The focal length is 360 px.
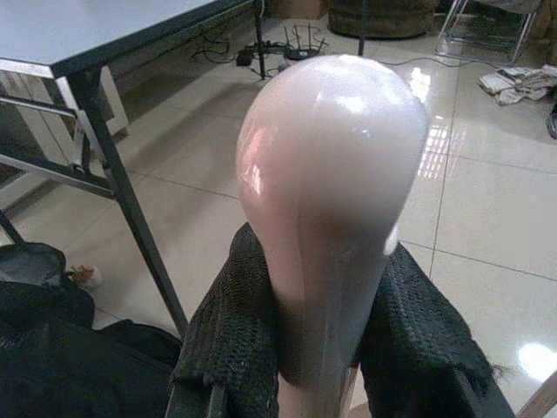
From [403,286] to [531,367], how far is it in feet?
2.911

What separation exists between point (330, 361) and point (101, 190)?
1.873 feet

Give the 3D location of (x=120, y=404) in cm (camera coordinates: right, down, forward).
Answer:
(-23.5, 28.4, 51.7)

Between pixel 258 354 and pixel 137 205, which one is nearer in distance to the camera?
pixel 258 354

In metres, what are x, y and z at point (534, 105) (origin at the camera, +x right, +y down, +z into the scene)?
(1.068, -0.440, 1.479)

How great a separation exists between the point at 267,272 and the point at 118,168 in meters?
0.518

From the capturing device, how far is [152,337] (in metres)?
0.730

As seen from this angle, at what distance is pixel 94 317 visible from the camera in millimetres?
867

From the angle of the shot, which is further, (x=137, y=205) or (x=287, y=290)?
(x=137, y=205)

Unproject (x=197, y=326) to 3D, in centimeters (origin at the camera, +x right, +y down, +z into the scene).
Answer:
(-1.5, 2.1, 6.3)

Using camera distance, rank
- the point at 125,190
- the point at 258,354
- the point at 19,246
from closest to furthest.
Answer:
1. the point at 258,354
2. the point at 125,190
3. the point at 19,246

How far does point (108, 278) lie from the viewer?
959 millimetres

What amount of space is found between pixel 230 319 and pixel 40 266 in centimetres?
92.5

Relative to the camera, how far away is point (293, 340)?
0.222ft

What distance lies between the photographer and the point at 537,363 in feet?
2.420

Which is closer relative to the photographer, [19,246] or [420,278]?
[420,278]

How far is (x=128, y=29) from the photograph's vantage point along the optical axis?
46.7cm

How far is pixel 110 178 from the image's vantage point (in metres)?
0.526

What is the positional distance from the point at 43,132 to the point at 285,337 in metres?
1.399

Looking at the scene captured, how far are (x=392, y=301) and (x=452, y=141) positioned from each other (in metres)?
1.439

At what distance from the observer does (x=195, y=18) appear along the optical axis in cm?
53.4

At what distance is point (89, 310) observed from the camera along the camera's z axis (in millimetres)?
847

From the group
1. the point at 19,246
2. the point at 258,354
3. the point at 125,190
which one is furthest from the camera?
the point at 19,246
